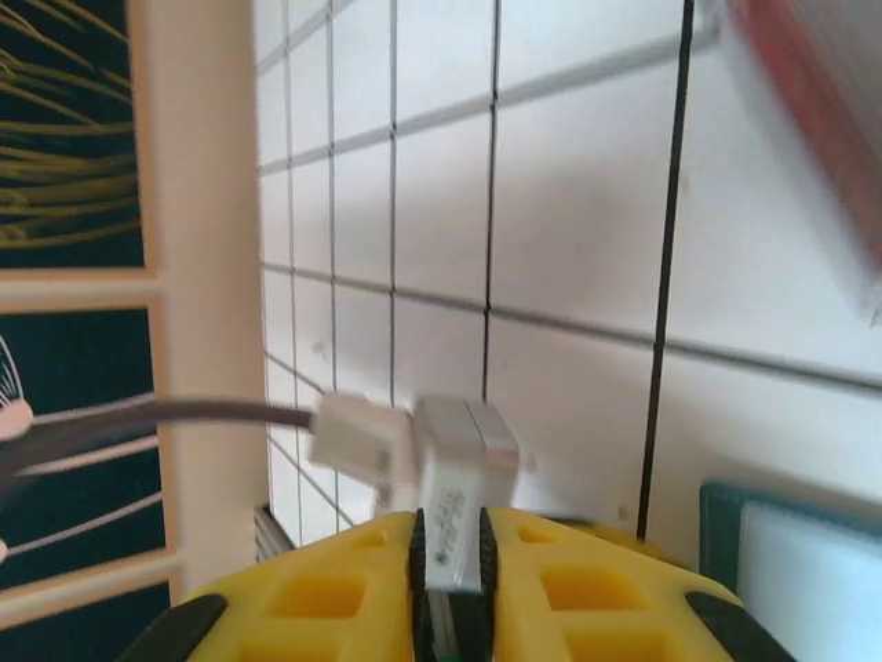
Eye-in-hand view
TCP to the holder seen at x=800, y=566, side/vertical/depth components? Round it. Write numbers in words.
right: eleven centimetres, down: six centimetres and forward: five centimetres

Can you tell me the distance from the gripper's fingers to the cards seen at x=813, y=97? Round it. Write numbers in words.
fifteen centimetres

